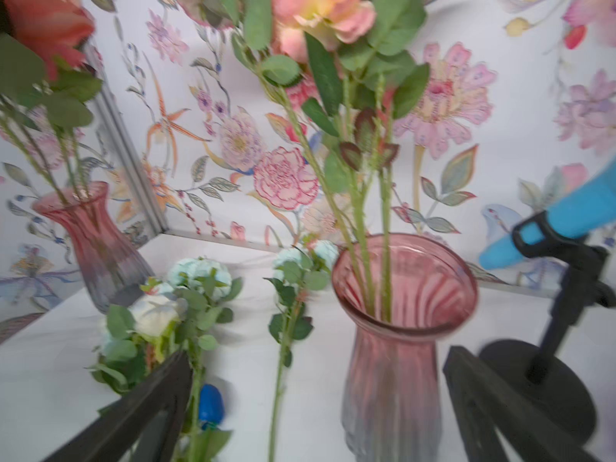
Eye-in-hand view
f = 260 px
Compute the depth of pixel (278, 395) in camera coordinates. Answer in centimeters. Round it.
34 centimetres
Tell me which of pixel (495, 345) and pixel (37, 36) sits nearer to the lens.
pixel (37, 36)
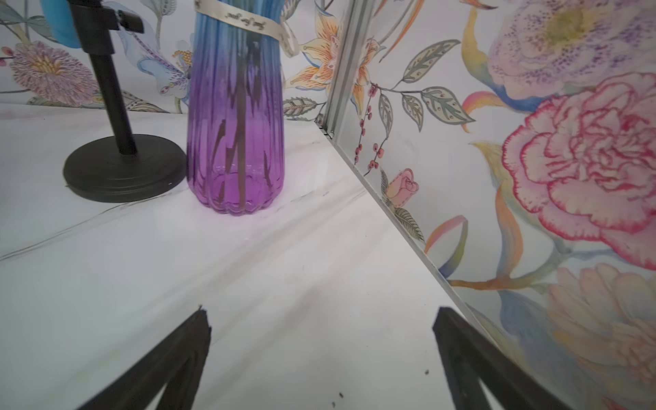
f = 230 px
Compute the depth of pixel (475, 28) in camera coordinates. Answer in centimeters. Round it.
27 centimetres
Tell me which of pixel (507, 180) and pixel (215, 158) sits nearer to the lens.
pixel (215, 158)
